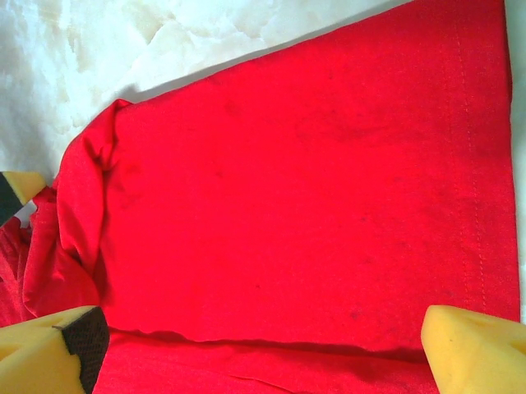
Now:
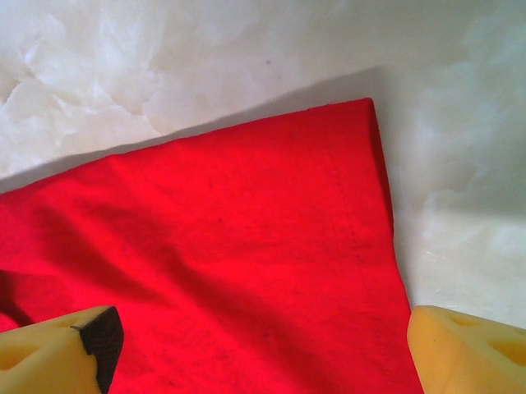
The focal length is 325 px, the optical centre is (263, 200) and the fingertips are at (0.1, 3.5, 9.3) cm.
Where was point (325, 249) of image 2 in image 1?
[436, 124]
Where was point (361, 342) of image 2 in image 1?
[458, 229]
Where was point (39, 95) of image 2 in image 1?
[176, 33]
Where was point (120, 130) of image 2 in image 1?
[239, 53]
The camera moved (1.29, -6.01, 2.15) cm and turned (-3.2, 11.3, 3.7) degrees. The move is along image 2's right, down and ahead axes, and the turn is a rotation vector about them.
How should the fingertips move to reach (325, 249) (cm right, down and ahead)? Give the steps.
In image 1: (436, 124)
Lens distortion: small
Without the rotation = (436, 124) rotated by (3.2, -11.3, -3.7) degrees = (357, 103)
Disparity in y = 103 − 249 = -146 px
Pixels from centre = 103 − 200 = -97 px
Depth = (focal length × move down − pixels from centre × move ahead) / disparity = (325 × (-6.01) − (-97) × 2.15) / (-146) = (-1953.25 − (-208.55)) / (-146) = -1744.7 / (-146) = 12.0 cm
Right of the camera = (x − centre x) × depth / focal length = (325 − 263) × 12.0 / 325 = 2.3 cm
Down from the camera = (y − centre y) × depth / focal length = (249 − 200) × 12.0 / 325 = 1.8 cm
From the fingertips = (right, down, depth) − fingertips = (2.3, 1.8, 12.0) − (0.1, 3.5, 9.3) = (2.2, -1.7, 2.7) cm
Is that point where the fingertips would close? no
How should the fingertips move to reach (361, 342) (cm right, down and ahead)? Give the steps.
In image 1: (458, 229)
Lens distortion: small
Without the rotation = (458, 229) rotated by (3.2, -11.3, -3.7) degrees = (380, 199)
Disparity in y = 199 − 342 = -143 px
Pixels from centre = 199 − 200 = -1 px
Depth = (focal length × move down − pixels from centre × move ahead) / disparity = (325 × (-6.01) − (-1) × 2.15) / (-143) = (-1953.25 − (-2.15)) / (-143) = -1951.1 / (-143) = 13.6 cm
Right of the camera = (x − centre x) × depth / focal length = (361 − 263) × 13.6 / 325 = 4.1 cm
Down from the camera = (y − centre y) × depth / focal length = (342 − 200) × 13.6 / 325 = 5.9 cm
From the fingertips = (right, down, depth) − fingertips = (4.1, 5.9, 13.6) − (0.1, 3.5, 9.3) = (4.0, 2.4, 4.3) cm
Is that point where the fingertips would close? no
